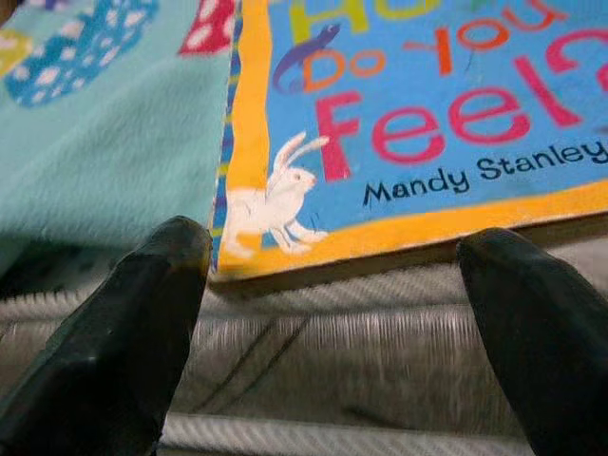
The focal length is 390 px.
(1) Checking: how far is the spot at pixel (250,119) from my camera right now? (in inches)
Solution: About 5.8in
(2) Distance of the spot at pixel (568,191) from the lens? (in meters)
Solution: About 0.095m
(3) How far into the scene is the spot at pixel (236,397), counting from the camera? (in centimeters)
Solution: About 12.4cm
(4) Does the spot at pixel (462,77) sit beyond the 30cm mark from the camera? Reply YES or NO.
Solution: NO
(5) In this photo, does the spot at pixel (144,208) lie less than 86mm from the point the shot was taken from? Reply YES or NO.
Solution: NO
